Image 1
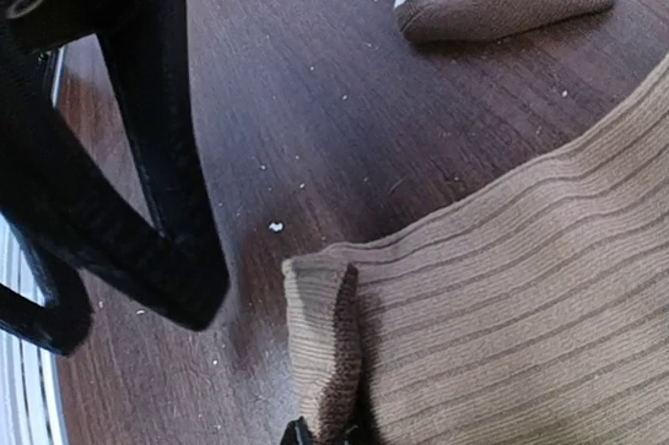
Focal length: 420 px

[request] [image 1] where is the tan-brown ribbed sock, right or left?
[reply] Right
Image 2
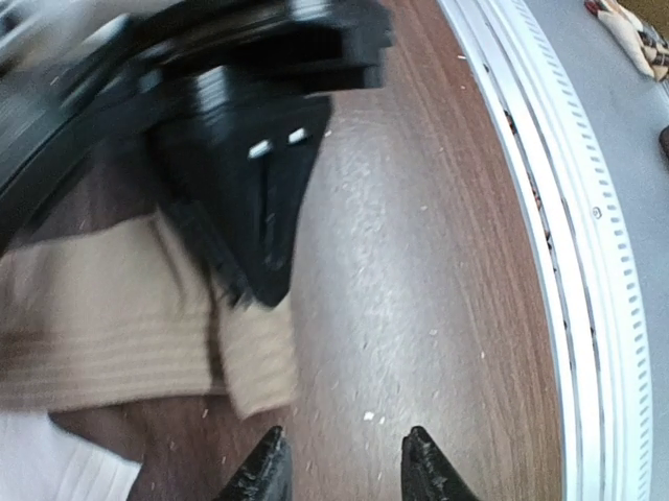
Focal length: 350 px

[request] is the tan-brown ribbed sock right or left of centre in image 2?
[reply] Left
